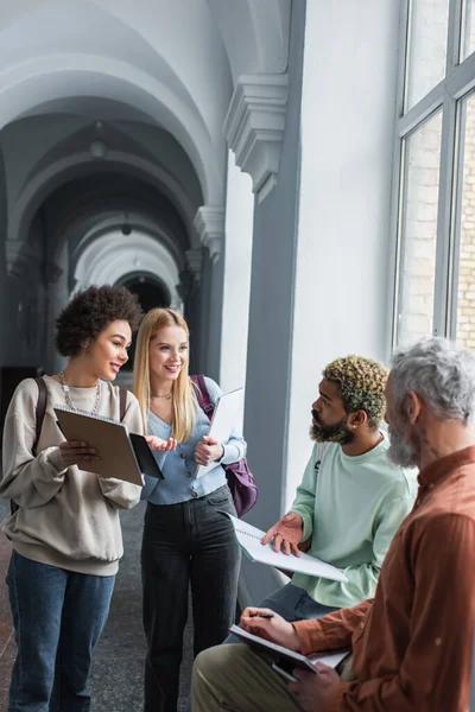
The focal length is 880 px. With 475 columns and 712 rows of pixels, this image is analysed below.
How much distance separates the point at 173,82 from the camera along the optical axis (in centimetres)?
910

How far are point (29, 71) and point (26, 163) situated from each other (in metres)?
5.48

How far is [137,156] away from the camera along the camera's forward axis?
1500 centimetres

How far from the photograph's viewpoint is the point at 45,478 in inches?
108

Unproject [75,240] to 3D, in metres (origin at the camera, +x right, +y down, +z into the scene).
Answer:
(-4.49, -3.21, 24.34)

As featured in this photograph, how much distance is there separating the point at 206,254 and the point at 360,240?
27.8 ft

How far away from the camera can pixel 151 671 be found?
11.1ft

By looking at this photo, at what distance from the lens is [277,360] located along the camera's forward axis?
4.56m

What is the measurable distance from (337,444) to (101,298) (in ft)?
3.06

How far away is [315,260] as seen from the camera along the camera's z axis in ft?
13.1

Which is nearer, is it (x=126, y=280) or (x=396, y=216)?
(x=396, y=216)

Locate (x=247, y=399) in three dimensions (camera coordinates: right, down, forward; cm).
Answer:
(7, 29, 593)

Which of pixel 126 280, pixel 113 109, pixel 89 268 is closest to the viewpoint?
pixel 113 109

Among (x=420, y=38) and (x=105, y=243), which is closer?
(x=420, y=38)

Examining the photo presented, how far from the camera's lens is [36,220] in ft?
60.4

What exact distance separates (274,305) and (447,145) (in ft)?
5.36

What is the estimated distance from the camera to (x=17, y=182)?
1471cm

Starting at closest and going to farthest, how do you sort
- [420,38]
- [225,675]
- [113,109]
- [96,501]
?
[225,675] < [96,501] < [420,38] < [113,109]

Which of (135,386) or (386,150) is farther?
(386,150)

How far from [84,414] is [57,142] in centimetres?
1229

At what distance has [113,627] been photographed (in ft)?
16.5

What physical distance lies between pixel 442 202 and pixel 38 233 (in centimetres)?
1644

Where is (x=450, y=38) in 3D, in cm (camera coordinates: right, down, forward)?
(80, -119, 331)
